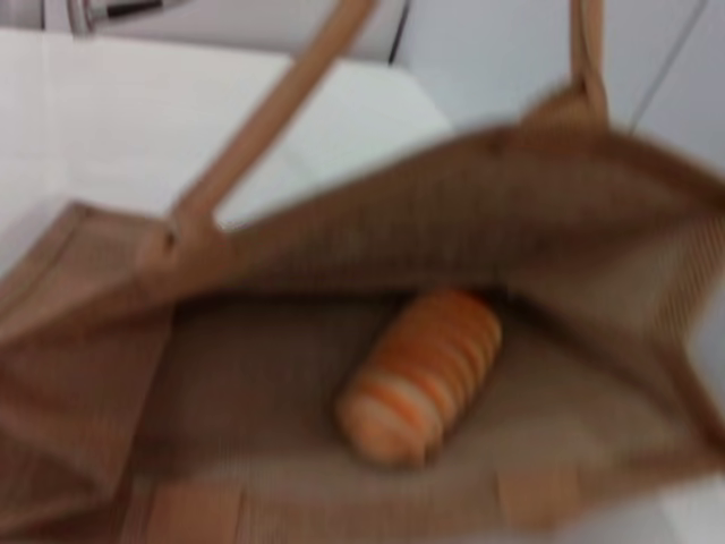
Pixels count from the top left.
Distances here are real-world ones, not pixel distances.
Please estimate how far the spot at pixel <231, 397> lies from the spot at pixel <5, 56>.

About 43.6 cm.

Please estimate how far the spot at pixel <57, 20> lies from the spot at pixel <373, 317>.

About 47.3 cm.

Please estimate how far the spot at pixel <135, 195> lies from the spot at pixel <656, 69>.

About 38.1 cm.

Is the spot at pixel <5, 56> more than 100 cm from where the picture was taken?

No.

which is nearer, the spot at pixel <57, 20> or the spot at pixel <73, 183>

The spot at pixel <73, 183>.

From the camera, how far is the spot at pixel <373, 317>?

About 46.7 cm.

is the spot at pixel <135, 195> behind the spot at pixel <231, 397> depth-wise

Yes.

